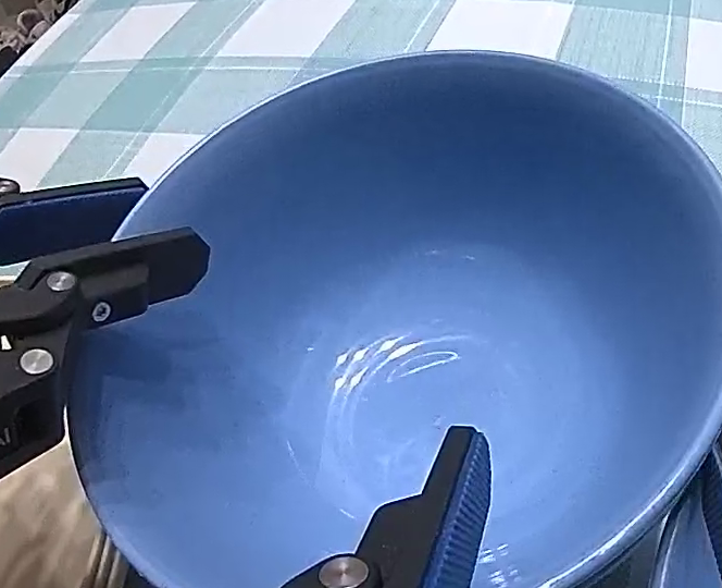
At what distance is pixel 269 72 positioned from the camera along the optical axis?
0.40 metres

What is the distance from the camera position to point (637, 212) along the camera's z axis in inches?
6.55

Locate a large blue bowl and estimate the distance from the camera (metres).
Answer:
(433, 228), 0.225 metres

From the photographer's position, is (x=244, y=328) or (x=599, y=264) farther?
(x=244, y=328)

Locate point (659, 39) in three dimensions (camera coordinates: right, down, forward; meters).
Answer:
(0.164, -0.149, 0.336)

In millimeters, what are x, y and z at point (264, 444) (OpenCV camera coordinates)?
(-32, 46, 206)

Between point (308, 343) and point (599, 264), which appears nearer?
point (599, 264)

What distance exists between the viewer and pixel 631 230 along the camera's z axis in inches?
6.72

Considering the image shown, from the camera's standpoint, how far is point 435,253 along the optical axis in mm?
228

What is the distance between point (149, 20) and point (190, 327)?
1.288 ft

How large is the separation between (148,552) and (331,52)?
328 millimetres

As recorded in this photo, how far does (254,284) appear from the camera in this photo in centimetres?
22.0

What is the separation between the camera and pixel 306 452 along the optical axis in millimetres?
213

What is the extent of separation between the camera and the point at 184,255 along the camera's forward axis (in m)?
0.18

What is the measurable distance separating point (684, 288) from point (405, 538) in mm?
100

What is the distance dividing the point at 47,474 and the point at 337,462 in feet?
0.43

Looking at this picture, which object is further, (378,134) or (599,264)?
(378,134)

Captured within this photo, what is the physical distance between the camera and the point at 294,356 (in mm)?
227
